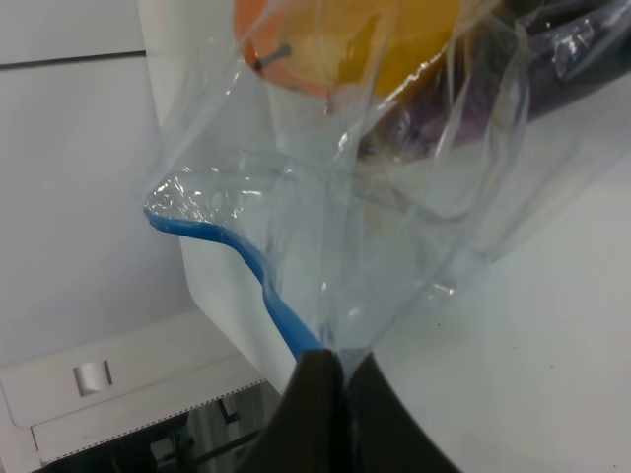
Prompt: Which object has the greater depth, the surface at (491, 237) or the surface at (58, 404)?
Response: The more distant is the surface at (58, 404).

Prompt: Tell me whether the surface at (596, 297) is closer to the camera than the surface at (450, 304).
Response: yep

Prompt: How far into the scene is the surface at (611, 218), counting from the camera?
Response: The camera is 217 mm from the surface at (611, 218).

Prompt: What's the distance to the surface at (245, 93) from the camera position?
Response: I'd estimate 461 mm.

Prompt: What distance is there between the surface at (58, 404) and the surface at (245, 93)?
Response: Just about 914 mm.

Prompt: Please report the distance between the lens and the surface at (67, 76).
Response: 664 mm.

